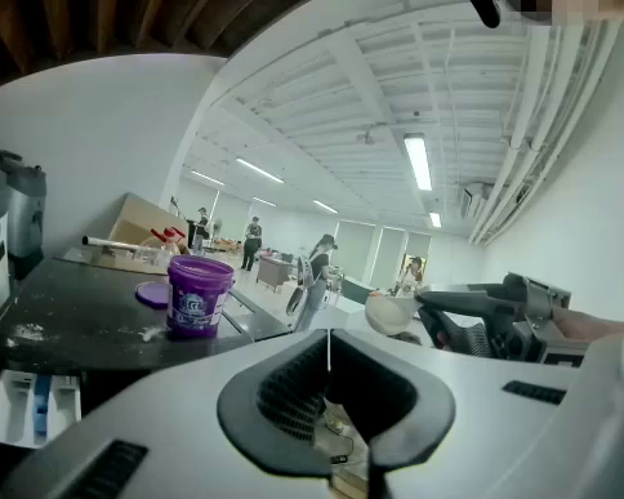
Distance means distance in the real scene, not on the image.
<question>What distance separates the spot at pixel (228, 177) from the spot at pixel (231, 201)? Tell me briefly.</question>
<answer>2.5 feet or so.</answer>
<question>What's the depth to the spot at pixel (402, 225)? Tell me briefly.</question>
<answer>Depth: 14.9 feet.</answer>
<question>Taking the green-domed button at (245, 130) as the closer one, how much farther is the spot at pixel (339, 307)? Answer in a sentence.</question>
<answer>This photo doesn't show any green-domed button.</answer>
<question>Where in the image do you see the tub, and how far from the camera (in feet)?</question>
<answer>(199, 294), 1.3 feet</answer>
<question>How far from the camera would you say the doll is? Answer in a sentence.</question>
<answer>I'd need a view that shows the doll, and this one doesn't.</answer>
